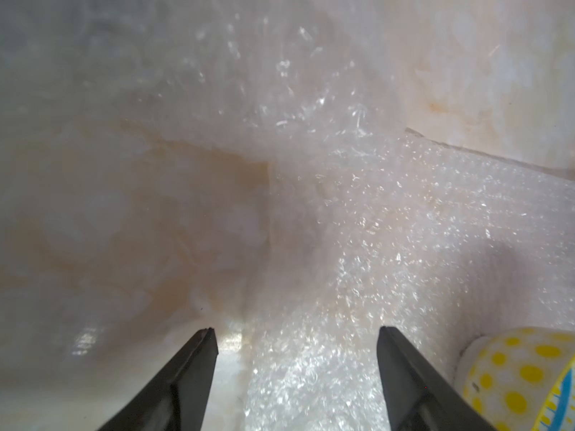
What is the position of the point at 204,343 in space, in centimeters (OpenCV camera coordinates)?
(-2.9, 4.1, 8.5)

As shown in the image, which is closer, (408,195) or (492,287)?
(408,195)

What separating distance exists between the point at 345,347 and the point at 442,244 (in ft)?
0.291

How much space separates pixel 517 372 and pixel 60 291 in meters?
0.218

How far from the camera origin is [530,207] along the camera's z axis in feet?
0.620

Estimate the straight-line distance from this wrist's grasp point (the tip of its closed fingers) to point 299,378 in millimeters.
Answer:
45

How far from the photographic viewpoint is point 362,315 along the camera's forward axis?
0.139 m

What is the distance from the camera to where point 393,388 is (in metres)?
0.084

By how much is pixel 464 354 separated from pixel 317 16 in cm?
22.1

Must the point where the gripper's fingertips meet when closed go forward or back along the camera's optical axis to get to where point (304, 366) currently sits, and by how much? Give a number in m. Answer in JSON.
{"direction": "forward", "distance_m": 0.032}

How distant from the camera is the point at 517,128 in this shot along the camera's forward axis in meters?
0.176

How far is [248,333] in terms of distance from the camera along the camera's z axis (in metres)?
0.116

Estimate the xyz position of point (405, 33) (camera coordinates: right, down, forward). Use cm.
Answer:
(6.7, -9.7, 13.3)

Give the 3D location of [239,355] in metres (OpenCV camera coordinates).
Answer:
(-0.022, 0.062, 0.116)

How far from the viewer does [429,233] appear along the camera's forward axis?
0.152m

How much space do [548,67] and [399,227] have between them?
7.42 inches

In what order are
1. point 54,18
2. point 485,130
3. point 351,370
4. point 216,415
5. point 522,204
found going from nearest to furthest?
1. point 54,18
2. point 216,415
3. point 351,370
4. point 485,130
5. point 522,204

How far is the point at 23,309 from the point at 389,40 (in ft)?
0.646

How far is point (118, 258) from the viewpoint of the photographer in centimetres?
9.6

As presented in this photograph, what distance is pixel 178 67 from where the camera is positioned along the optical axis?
0.096 metres

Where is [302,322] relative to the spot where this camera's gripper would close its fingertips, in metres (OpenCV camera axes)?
(0.005, 0.004, 0.029)

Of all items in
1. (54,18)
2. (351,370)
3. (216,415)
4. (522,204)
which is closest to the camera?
(54,18)

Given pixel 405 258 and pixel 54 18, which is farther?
pixel 405 258

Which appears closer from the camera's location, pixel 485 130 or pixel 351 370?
pixel 351 370

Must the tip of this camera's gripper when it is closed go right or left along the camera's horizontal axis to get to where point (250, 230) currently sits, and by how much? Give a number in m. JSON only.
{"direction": "left", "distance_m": 0.020}

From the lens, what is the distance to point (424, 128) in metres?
0.143

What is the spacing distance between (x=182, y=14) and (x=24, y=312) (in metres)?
0.118
